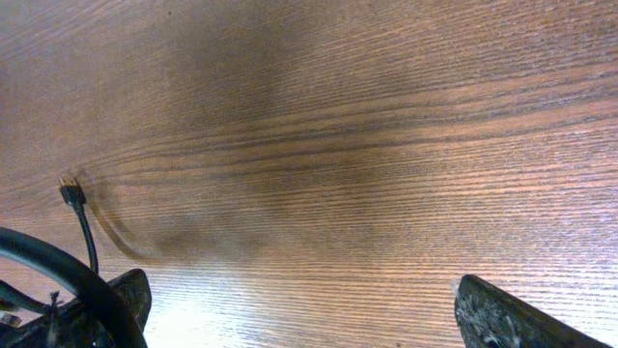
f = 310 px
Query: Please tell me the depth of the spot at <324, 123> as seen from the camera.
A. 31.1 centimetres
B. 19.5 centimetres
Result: B.
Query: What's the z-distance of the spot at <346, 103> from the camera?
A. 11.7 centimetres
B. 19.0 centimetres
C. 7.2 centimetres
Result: B.
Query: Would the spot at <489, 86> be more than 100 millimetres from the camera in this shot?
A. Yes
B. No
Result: A.
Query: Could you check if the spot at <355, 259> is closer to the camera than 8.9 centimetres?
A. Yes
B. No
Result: B.
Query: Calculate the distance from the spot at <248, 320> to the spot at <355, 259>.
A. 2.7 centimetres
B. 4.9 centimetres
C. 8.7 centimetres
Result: C.
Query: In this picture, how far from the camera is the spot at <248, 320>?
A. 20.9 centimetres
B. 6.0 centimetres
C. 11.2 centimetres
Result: A.
